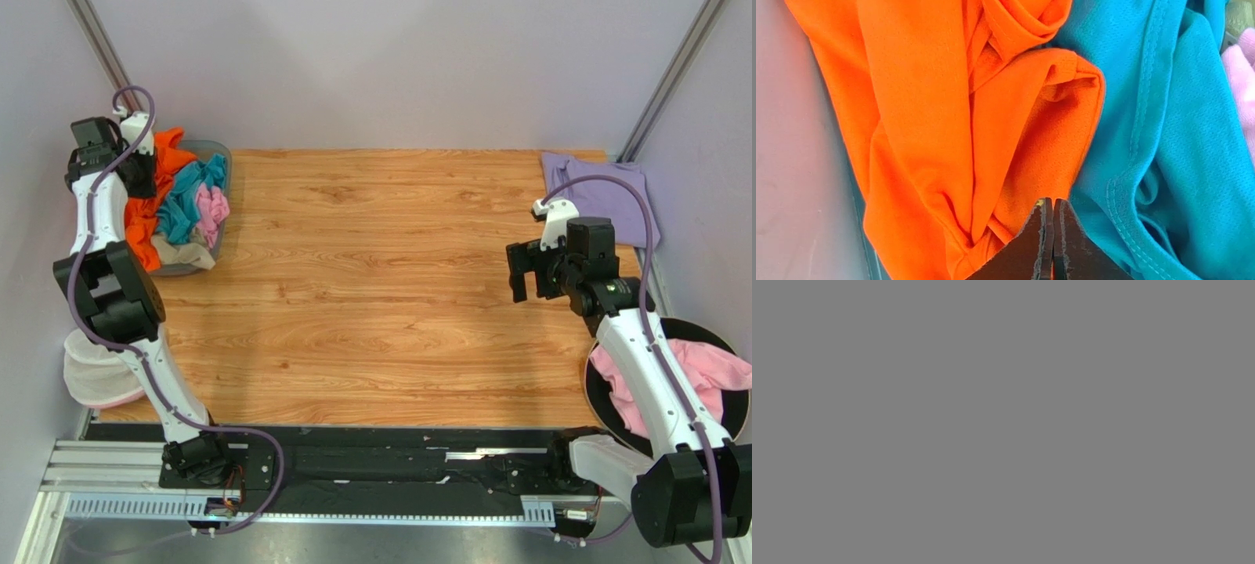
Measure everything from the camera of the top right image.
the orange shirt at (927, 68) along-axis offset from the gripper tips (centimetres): 5.9
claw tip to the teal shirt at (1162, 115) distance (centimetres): 6.4
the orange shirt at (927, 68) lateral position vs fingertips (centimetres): 5.3 left
